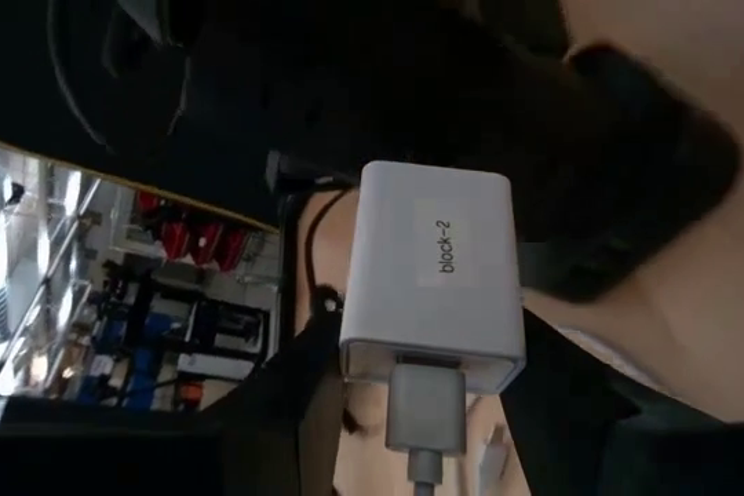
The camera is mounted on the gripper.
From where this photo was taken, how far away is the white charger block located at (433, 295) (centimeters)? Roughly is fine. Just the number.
9

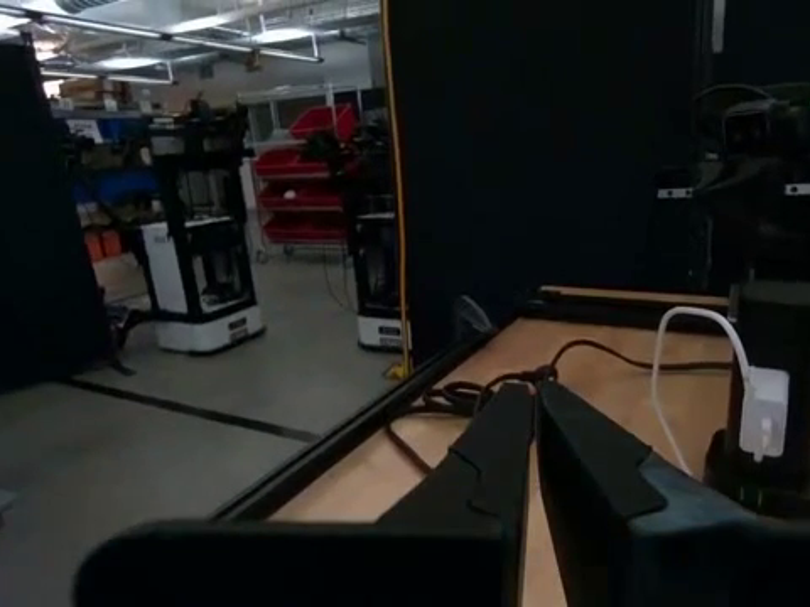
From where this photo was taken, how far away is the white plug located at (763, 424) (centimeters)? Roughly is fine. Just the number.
34

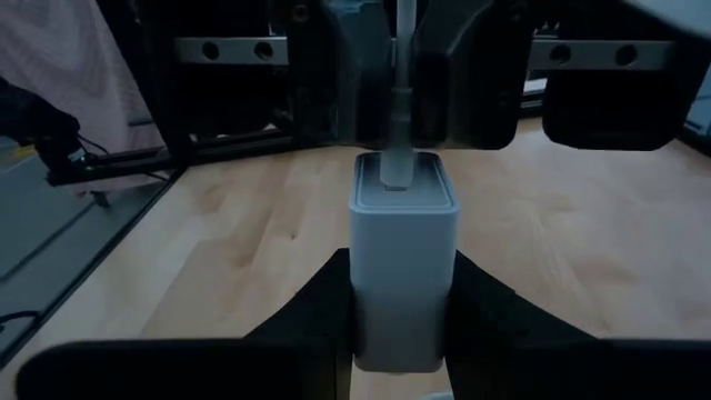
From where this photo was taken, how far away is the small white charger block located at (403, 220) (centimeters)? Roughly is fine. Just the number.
7

